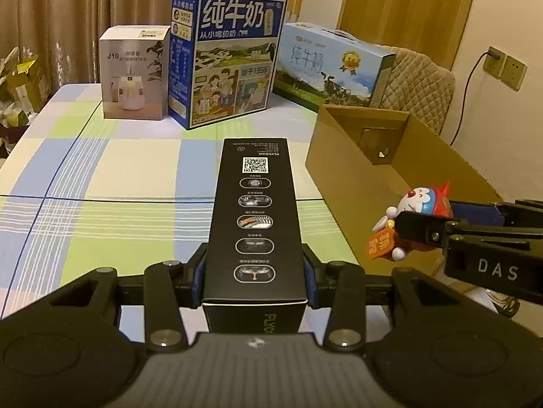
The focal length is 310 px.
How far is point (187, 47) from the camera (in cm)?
51.9
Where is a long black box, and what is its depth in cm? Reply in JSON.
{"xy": [258, 219], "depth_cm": 14.6}
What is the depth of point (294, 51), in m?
0.737
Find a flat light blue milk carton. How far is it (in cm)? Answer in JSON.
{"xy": [333, 65], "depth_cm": 68.5}
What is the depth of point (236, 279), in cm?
11.8
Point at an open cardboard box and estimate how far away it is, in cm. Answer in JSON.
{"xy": [366, 178], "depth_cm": 37.5}
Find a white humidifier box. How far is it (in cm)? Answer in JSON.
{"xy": [133, 74], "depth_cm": 55.2}
